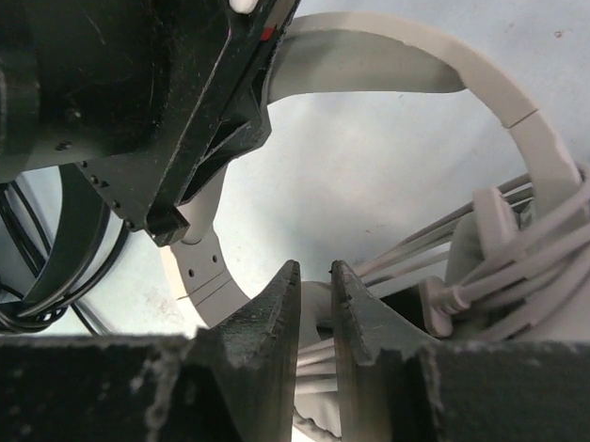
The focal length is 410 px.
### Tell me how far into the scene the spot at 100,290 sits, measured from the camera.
about 30.8 centimeters

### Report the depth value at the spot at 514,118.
about 11.8 centimeters

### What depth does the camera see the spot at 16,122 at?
about 8.3 centimeters

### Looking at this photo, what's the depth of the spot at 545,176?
about 11.8 centimeters

